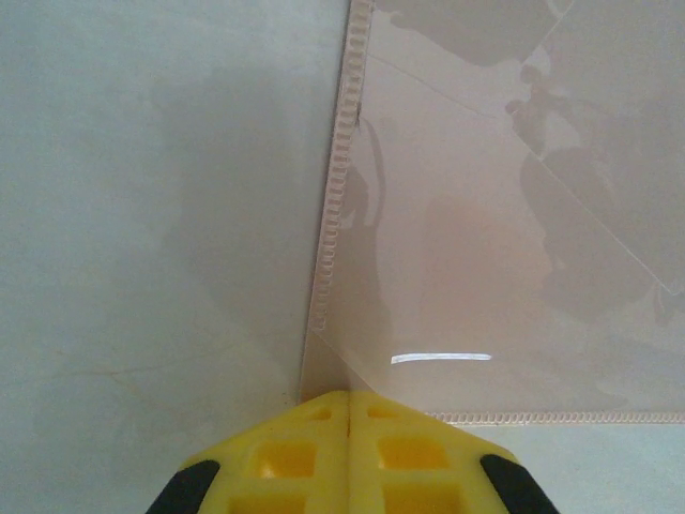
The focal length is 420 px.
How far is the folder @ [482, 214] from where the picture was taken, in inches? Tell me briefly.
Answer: The range from the camera to the folder @ [482, 214] is 3.6 in.
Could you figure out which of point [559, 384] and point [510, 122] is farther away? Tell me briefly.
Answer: Out of point [559, 384] and point [510, 122], the one further from the camera is point [559, 384].
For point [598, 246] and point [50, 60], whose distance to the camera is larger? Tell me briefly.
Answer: Seen from the camera, of point [598, 246] and point [50, 60] the further one is point [598, 246].
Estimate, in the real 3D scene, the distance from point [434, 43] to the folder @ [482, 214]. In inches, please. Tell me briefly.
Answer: The distance of point [434, 43] from the folder @ [482, 214] is about 1.4 in.
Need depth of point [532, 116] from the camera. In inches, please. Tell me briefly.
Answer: Measured from the camera, point [532, 116] is 3.4 in away.
